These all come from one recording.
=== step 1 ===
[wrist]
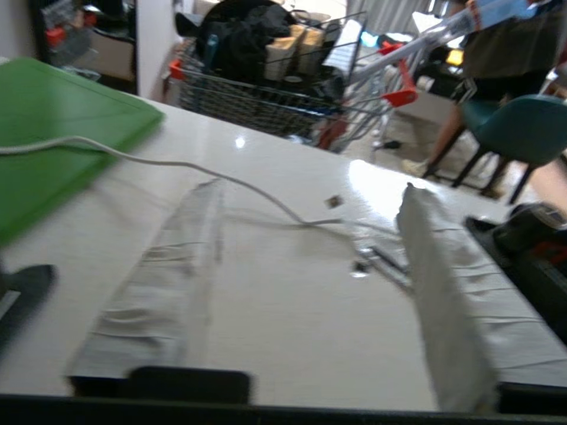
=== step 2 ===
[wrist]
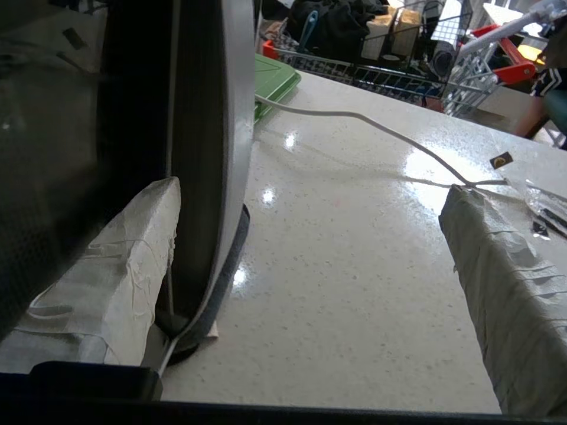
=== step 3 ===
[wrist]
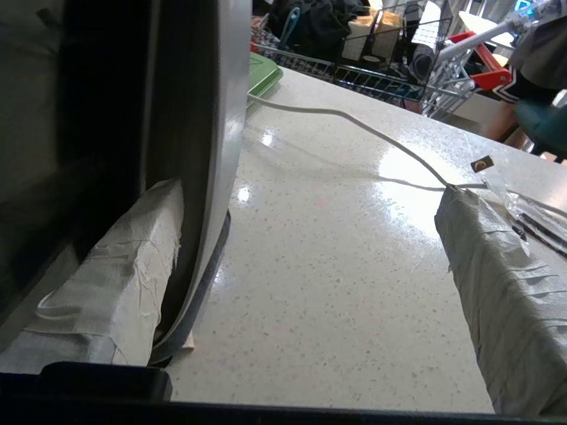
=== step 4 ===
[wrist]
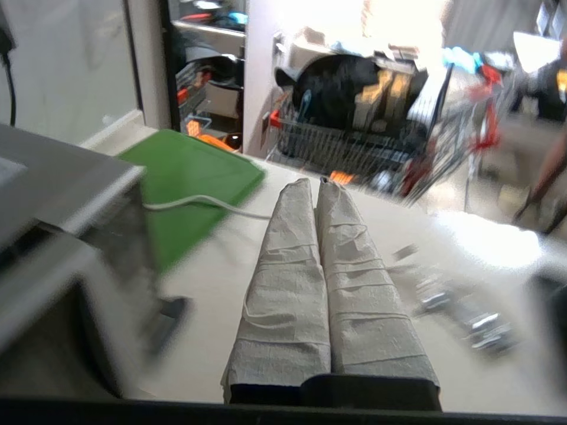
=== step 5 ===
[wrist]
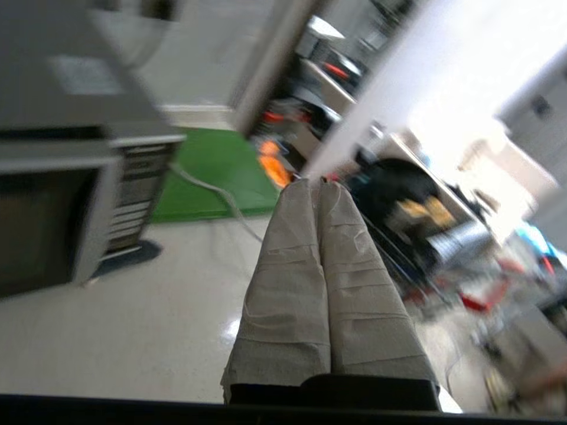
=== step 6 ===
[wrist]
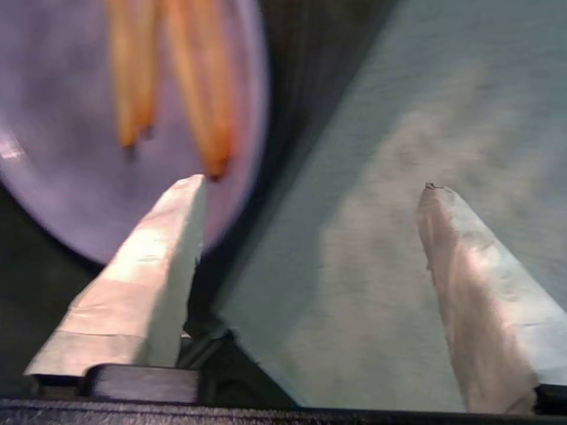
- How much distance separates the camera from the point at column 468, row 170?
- about 7.3 in
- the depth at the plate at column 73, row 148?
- about 8.8 in
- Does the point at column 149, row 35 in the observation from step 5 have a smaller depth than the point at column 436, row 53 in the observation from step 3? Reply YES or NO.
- YES
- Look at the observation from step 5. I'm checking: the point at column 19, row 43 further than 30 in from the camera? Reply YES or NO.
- NO
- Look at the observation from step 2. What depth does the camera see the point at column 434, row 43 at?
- about 38.4 in
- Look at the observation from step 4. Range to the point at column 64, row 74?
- about 26.9 in
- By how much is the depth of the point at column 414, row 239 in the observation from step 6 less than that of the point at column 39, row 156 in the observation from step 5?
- 6.7 in
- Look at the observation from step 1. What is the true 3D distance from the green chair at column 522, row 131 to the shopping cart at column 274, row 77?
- about 44.1 in
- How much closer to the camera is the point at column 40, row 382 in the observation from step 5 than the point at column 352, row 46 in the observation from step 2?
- 21.4 in
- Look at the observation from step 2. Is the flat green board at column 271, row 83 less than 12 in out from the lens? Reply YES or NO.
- NO
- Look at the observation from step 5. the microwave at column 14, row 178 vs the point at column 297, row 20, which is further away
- the point at column 297, row 20
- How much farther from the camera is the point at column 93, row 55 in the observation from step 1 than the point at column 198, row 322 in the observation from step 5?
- 28.3 in
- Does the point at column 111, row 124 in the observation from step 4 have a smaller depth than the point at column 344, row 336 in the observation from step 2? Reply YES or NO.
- NO
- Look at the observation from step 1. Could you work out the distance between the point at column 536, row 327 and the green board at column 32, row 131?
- about 25.7 in
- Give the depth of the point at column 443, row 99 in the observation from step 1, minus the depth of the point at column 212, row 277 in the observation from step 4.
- 62.3 in
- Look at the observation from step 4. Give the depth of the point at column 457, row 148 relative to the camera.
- about 45.5 in
